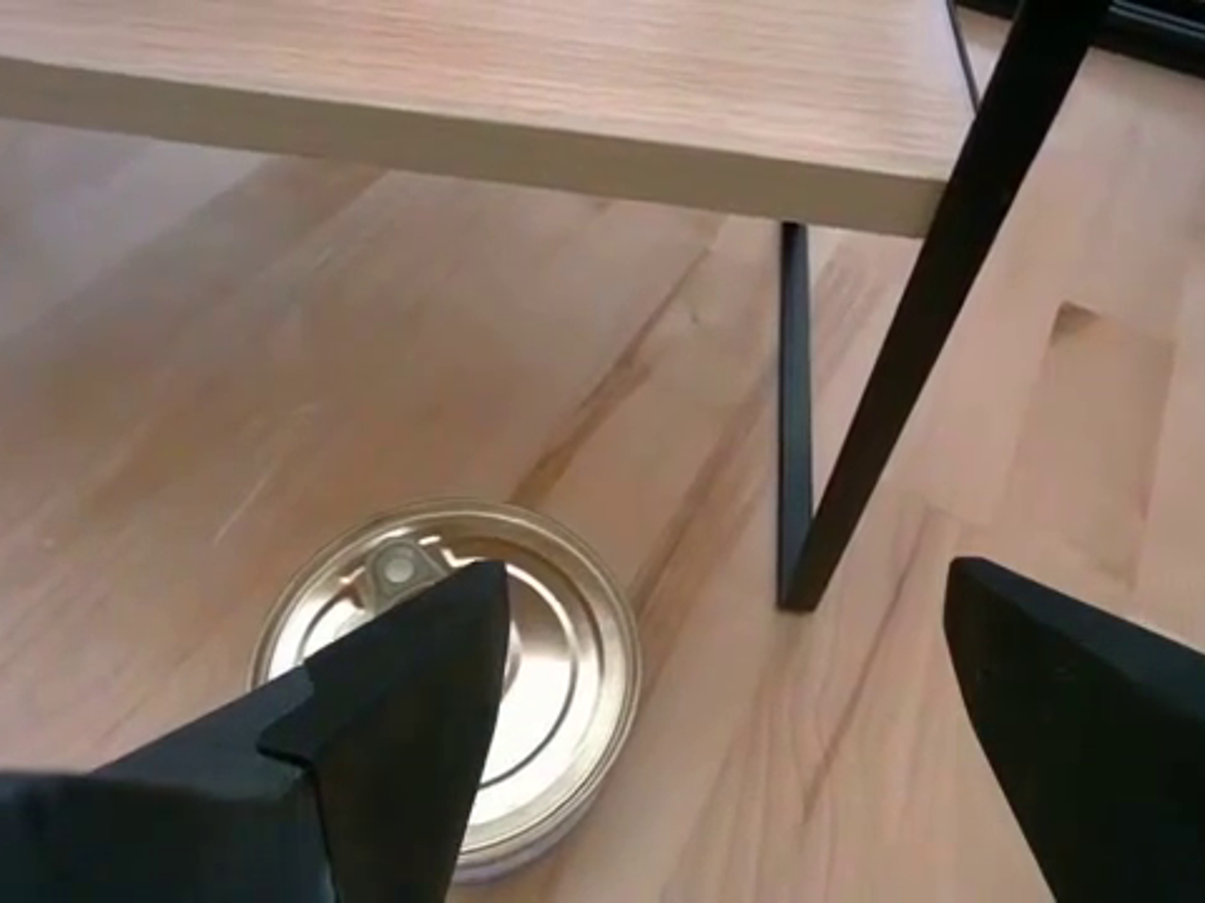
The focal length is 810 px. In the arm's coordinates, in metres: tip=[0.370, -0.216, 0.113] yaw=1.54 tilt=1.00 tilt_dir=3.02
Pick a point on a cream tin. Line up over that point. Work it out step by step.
Cream tin: at (558, 683)
Going straight down, the gripper lands at: (615, 827)
Offset right in the picture ≈ -0.018 m
Offset up in the picture ≈ 0.021 m
Picture right, in the arm's axes = (cos(yaw), sin(yaw)) = (cos(1.54), sin(1.54)) = (0.031, 1.000)
Picture up, in the arm's axes = (-sin(yaw), cos(yaw)) = (-1.000, 0.031)
Move = offset right * picture right + offset up * picture up = -0.018 * (0.031, 1.000) + 0.021 * (-1.000, 0.031) = (-0.022, -0.017) m
Target = tip + move = (0.370, -0.216) + (-0.022, -0.017) = (0.348, -0.233) m
Length of the move = sqrt((-0.022)^2 + (-0.017)^2) = 0.028 m
Lined up before the move (within 0.02 m)? 0.028 >= 0.02, so no
